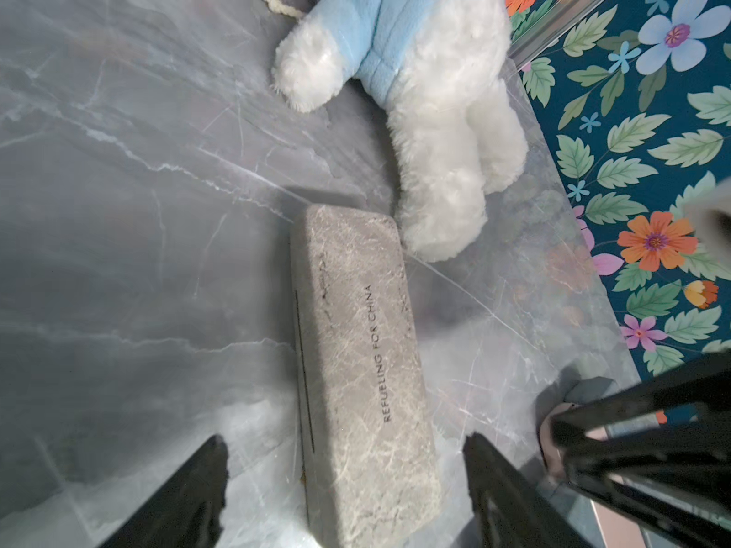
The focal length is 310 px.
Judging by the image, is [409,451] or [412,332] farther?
[412,332]

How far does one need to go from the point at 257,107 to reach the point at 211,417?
6.98 inches

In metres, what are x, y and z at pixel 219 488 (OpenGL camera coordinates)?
(-0.042, -0.058, -0.087)

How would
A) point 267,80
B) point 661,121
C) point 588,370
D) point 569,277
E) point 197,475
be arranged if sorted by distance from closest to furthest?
point 197,475
point 267,80
point 588,370
point 569,277
point 661,121

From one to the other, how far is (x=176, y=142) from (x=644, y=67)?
0.65 meters

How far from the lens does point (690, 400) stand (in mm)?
134

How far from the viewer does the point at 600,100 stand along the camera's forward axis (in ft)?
1.72

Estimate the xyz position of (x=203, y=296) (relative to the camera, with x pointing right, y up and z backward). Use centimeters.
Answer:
(-8.1, -1.1, -15.1)

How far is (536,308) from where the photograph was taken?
353 mm

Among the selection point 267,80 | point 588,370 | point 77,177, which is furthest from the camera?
point 588,370

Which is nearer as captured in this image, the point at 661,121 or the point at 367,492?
the point at 367,492

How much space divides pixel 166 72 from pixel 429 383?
0.25 metres

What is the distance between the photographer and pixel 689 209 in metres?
0.48

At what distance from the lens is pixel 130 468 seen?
0.389 feet

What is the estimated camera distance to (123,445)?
0.12m

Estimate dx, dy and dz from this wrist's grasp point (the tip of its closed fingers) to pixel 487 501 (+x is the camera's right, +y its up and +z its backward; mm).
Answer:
(38, -9, 7)

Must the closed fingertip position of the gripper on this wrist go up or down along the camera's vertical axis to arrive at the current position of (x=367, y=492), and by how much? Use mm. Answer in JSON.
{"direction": "down", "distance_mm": 42}

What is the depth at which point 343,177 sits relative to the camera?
229 mm

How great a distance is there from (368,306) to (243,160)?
0.368 ft

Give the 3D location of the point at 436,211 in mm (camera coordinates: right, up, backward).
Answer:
(50, 42, -221)

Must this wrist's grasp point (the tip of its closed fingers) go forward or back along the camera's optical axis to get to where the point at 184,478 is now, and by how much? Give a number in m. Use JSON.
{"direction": "back", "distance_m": 0.023}

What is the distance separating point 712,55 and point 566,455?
1.967ft

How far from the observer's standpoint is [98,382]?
12.0 centimetres

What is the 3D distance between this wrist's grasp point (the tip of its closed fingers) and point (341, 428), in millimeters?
48

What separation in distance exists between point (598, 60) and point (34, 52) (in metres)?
0.69

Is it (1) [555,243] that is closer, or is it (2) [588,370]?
(2) [588,370]

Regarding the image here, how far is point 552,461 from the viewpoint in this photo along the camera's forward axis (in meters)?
0.28
